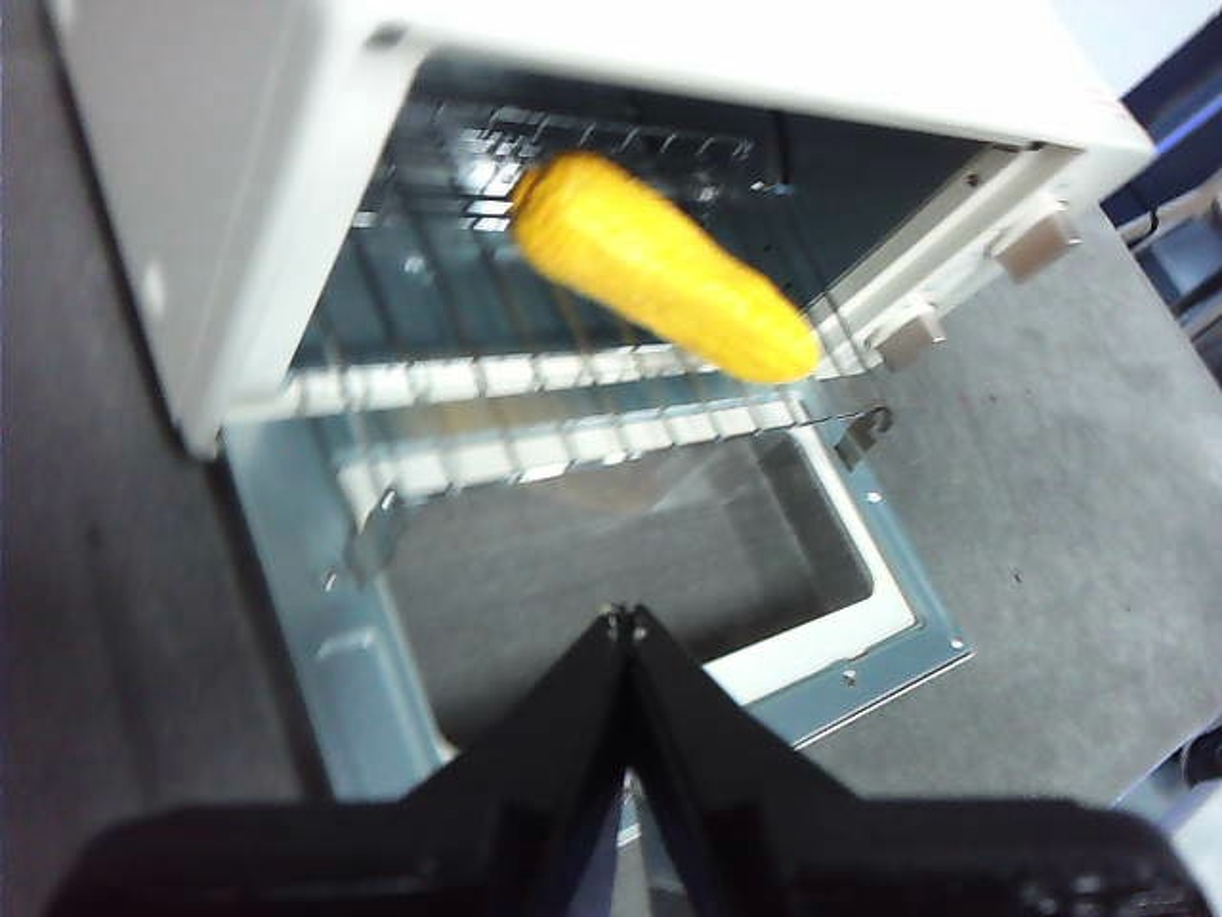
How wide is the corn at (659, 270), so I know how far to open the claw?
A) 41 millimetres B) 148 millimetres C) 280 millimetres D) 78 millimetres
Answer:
A
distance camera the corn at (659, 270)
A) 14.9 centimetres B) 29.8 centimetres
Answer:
B
